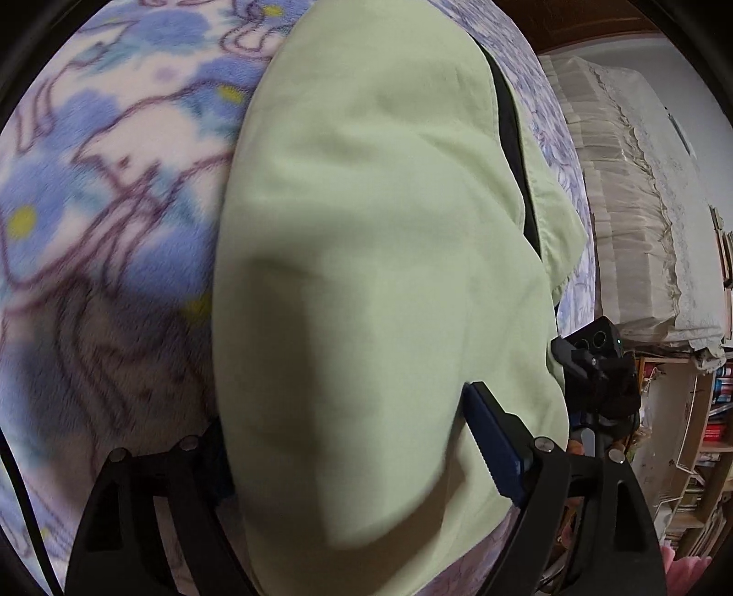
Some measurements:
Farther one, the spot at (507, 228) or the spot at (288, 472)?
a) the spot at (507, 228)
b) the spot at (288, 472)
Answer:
a
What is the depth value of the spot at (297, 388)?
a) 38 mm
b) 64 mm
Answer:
b
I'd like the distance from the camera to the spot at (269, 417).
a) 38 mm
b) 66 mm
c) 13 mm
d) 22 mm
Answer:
b
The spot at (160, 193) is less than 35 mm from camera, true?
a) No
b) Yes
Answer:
a
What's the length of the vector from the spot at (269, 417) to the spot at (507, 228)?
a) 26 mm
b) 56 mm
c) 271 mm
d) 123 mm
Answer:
d
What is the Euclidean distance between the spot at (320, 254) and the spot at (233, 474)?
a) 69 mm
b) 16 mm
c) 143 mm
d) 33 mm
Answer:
a
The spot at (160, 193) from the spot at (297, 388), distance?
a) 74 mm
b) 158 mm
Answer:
a
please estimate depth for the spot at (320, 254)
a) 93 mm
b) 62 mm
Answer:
b
